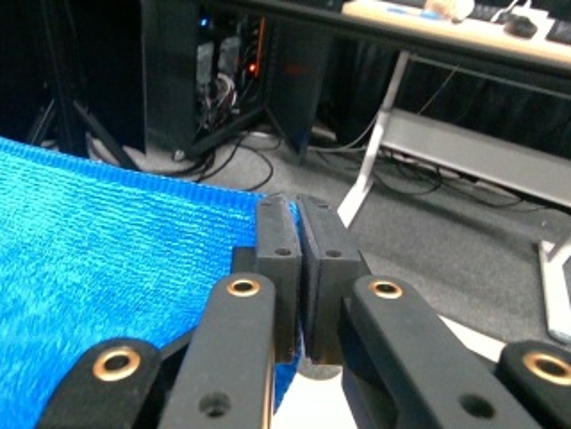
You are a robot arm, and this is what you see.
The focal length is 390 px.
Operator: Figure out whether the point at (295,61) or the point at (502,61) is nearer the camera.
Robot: the point at (502,61)
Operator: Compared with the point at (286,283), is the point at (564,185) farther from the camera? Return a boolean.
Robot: true
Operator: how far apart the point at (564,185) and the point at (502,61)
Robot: 78 cm
